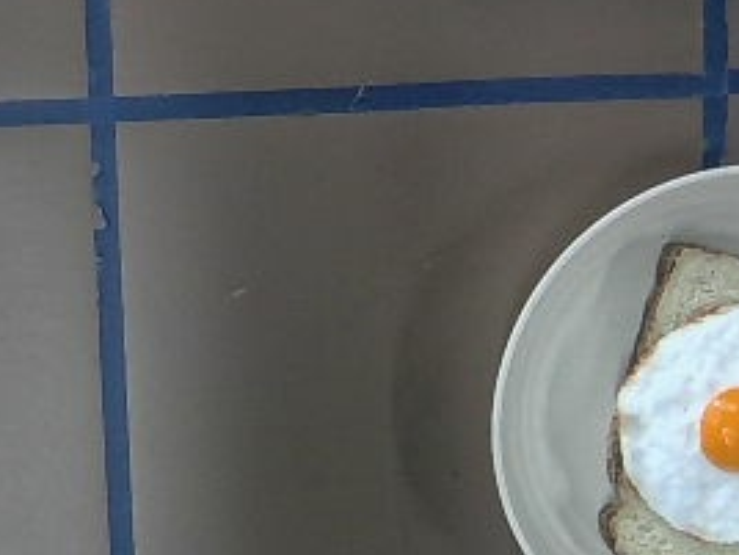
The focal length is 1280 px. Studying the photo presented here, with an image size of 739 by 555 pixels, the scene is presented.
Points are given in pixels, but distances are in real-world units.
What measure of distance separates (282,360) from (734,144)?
7.81 inches

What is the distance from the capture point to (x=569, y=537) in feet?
1.713

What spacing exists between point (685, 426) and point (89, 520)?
23.7 centimetres

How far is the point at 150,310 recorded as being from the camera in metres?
0.503

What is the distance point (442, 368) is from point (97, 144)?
164mm

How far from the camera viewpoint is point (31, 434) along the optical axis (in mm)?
502

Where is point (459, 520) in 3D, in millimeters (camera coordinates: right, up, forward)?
(36, -99, 530)

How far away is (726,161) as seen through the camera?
1.733ft

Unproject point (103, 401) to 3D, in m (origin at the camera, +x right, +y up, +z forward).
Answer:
(-0.107, -0.050, 0.504)

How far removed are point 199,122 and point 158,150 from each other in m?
0.020

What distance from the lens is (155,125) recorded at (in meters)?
0.495

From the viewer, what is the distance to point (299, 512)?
52.1cm

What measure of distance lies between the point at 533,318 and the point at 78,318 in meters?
0.178

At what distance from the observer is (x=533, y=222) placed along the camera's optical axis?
0.520 m

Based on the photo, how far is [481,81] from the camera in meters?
0.511

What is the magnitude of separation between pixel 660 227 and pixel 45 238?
9.48 inches

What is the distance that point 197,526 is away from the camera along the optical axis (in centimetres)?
51.6

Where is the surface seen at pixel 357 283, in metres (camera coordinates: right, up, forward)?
(-0.005, -0.002, 0.513)
